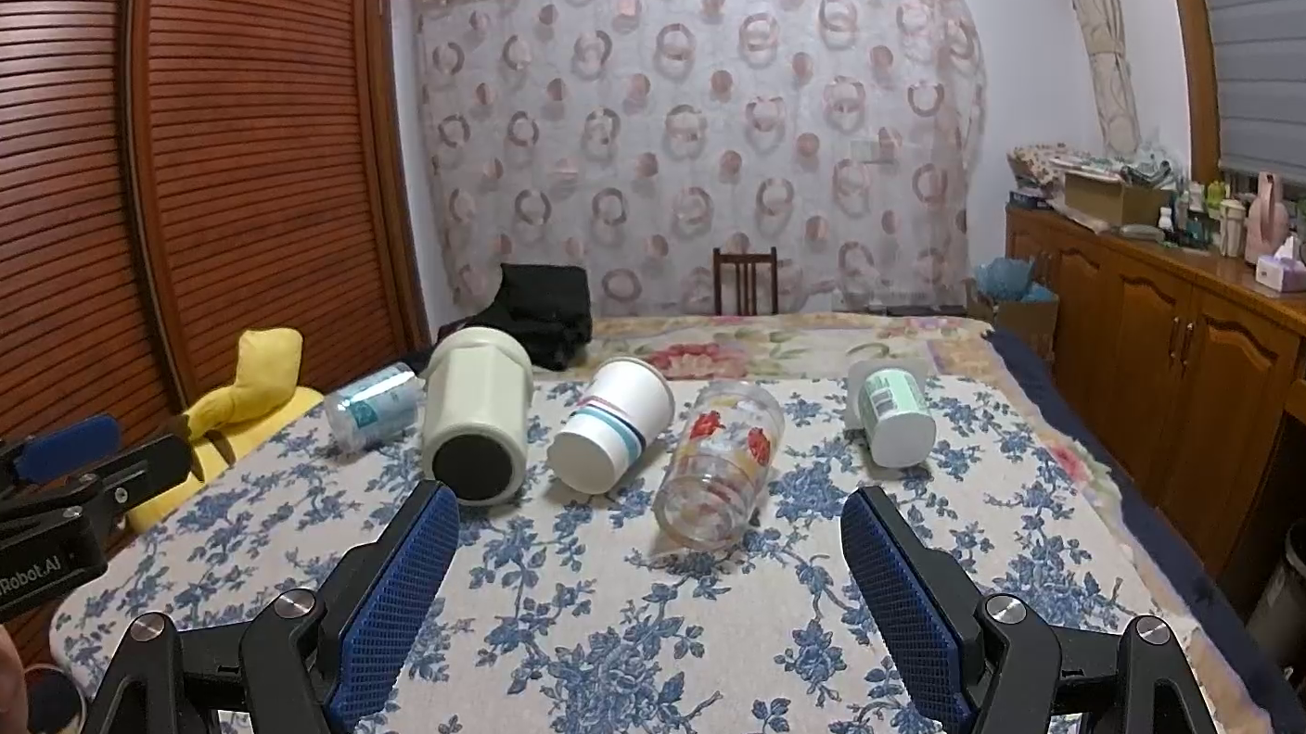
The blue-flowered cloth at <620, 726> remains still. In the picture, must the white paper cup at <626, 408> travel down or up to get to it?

down

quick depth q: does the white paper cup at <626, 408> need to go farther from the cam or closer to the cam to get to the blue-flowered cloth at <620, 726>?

closer

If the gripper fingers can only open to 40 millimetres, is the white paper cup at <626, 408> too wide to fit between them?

Yes

